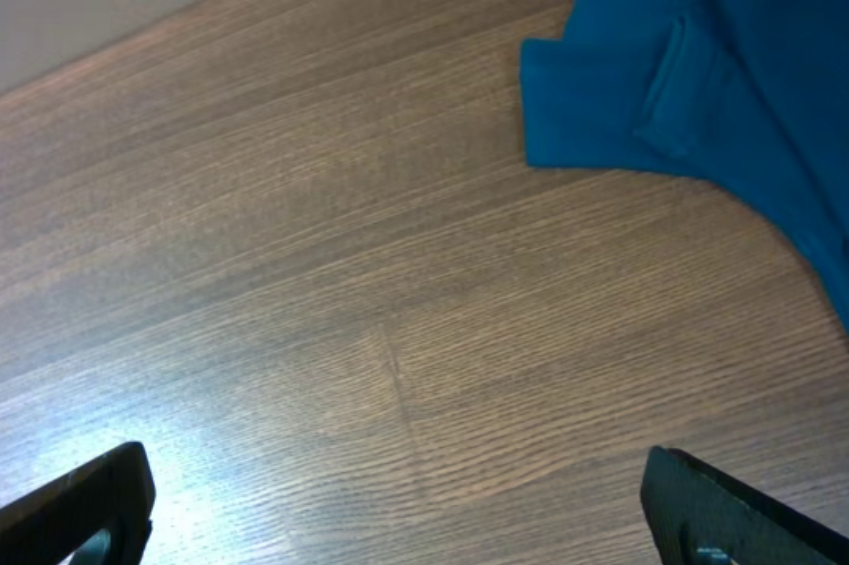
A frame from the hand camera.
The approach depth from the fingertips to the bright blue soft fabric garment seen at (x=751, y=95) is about 21.6 cm.
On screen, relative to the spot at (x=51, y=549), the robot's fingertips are higher.
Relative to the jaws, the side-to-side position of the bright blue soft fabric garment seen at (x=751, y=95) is 18.1 cm right.
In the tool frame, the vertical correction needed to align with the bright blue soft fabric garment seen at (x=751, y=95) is 5.0 cm up.
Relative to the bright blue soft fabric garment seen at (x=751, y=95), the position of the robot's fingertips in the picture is lower.
